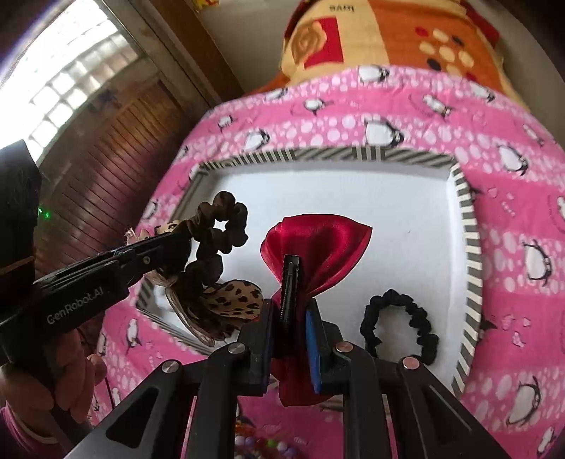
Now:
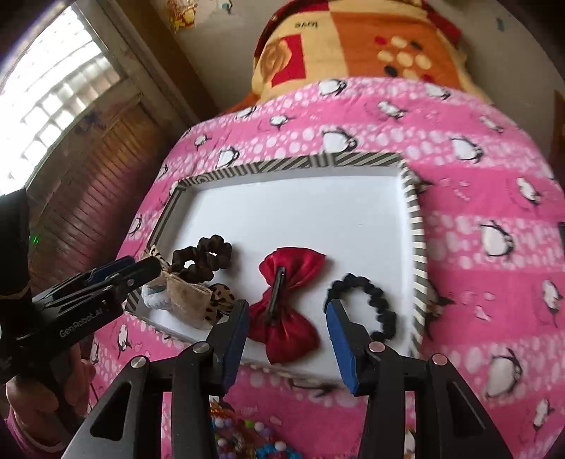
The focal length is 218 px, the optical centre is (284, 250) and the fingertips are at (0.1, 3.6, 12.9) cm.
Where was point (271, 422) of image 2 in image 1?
[295, 441]
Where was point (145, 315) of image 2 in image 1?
[157, 314]
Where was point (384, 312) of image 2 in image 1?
[424, 334]
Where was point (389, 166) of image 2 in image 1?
[441, 169]
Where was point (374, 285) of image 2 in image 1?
[417, 305]
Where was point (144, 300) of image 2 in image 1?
[157, 300]
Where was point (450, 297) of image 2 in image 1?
[492, 320]
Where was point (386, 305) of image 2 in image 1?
[428, 327]
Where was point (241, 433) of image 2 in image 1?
[261, 452]
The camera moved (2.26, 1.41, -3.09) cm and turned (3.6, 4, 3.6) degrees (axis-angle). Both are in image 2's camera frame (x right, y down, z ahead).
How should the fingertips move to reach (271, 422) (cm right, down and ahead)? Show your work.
Match in image 1: (295, 441)
Lens distortion: too large to triangulate
Depth by eye ≈ 15.4 cm
Right of the camera ≈ -1.2 cm
Down from the camera ≈ 15.7 cm
From the fingertips = (right, down, depth) − fingertips = (-1.2, 15.7, 15.4) − (0.1, 3.6, 12.9) = (-1.3, 12.1, 2.5) cm
Between the fingers? no
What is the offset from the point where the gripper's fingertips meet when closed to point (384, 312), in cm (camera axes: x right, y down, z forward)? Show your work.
Match in image 1: (424, 334)
Lens distortion: too large to triangulate
Depth by eye ≈ 16.2 cm
Right of the camera ≈ 8.2 cm
Down from the camera ≈ 5.1 cm
From the fingertips = (right, down, depth) − fingertips = (8.2, 5.1, 16.2) − (0.1, 3.6, 12.9) = (8.1, 1.5, 3.3) cm
Between the fingers? no
